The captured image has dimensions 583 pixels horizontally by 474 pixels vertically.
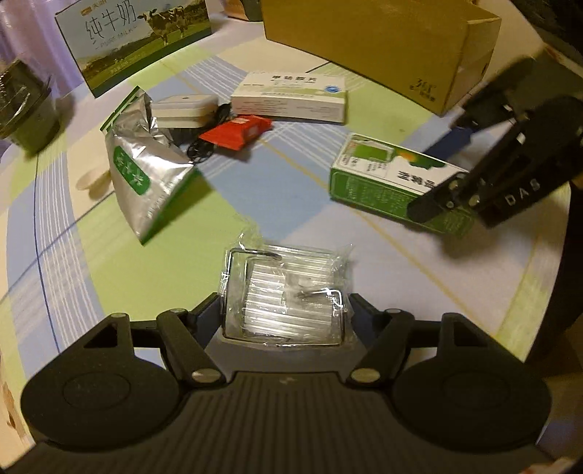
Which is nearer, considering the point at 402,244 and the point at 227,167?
the point at 402,244

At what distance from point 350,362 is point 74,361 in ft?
0.492

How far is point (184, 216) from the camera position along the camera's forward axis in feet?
0.742

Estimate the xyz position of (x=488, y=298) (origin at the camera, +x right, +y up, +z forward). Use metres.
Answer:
(0.158, -0.052, 0.166)

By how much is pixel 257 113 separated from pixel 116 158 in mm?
153

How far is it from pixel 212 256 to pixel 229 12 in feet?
2.002

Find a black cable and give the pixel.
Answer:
(204, 150)

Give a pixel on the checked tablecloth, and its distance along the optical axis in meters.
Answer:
(255,190), 0.233 meters

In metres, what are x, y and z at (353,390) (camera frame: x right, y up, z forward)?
(0.016, -0.037, 0.055)

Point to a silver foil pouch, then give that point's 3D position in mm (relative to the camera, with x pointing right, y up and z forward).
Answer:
(146, 171), at (-125, 53, 214)

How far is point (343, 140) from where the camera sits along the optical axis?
0.840 ft

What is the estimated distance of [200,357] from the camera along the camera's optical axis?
0.068 m

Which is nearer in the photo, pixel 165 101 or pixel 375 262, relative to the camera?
pixel 375 262

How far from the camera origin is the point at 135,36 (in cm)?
33.6

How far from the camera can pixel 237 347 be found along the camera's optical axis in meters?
0.167

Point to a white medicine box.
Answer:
(292, 97)

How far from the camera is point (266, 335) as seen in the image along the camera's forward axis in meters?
0.142

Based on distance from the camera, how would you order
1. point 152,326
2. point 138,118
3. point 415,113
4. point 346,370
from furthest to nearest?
point 415,113 > point 138,118 > point 346,370 > point 152,326

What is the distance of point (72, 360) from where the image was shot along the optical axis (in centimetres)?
5.2

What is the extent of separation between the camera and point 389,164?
195 mm

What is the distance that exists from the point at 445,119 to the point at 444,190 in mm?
187

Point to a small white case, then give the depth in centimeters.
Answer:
(182, 109), 23.7 centimeters

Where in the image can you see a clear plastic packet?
(284,288)
